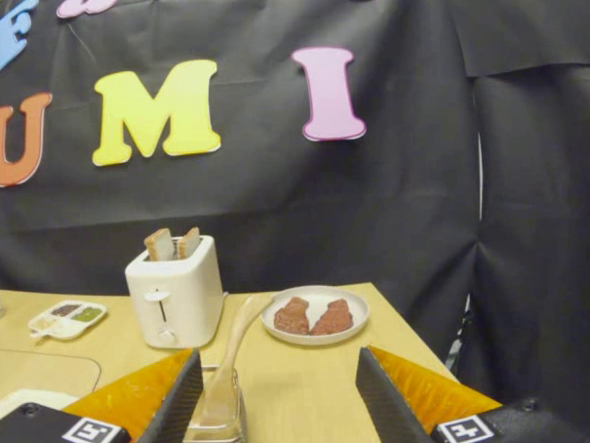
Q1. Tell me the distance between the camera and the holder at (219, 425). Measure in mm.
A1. 220 mm

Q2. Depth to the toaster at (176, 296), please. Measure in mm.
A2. 440 mm

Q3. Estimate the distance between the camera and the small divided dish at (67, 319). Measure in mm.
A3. 503 mm

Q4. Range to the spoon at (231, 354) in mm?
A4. 292 mm

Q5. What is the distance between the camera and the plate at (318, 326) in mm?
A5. 511 mm

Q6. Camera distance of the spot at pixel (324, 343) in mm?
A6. 469 mm

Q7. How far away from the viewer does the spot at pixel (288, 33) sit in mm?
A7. 745 mm

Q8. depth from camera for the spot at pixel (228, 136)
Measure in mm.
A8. 772 mm

